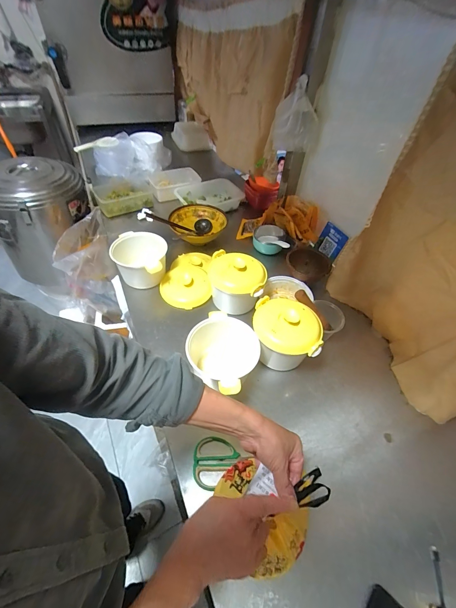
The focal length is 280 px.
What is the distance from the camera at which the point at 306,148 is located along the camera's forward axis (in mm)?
1055

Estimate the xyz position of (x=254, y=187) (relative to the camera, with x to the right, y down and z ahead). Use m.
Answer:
(0.123, -0.536, 1.279)

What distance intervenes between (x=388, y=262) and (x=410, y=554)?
0.658 metres

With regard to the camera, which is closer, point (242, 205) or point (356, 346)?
point (356, 346)

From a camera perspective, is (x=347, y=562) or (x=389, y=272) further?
(x=389, y=272)

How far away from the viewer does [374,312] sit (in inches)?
34.43

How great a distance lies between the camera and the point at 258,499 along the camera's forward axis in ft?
1.194

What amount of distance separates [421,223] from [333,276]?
0.960 feet

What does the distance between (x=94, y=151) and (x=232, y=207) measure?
96.0cm

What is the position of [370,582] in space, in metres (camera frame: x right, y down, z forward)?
(0.250, 0.488, 0.486)

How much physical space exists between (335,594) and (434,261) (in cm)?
72.6

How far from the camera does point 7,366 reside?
236mm

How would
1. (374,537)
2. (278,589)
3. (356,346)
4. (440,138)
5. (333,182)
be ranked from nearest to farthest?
(278,589)
(374,537)
(440,138)
(356,346)
(333,182)

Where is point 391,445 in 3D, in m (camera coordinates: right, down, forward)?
(0.377, 0.327, 0.641)

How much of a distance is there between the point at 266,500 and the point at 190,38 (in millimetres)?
2173

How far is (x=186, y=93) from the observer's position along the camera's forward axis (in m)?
1.826

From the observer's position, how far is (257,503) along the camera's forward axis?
35.9 centimetres

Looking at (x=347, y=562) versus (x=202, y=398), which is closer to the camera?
(x=202, y=398)

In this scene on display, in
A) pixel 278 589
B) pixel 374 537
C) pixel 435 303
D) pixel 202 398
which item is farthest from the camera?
pixel 435 303

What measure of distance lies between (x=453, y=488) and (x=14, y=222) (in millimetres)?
1717

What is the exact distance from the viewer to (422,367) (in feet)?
2.307

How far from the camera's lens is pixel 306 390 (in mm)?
729

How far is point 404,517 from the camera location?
1.799 ft
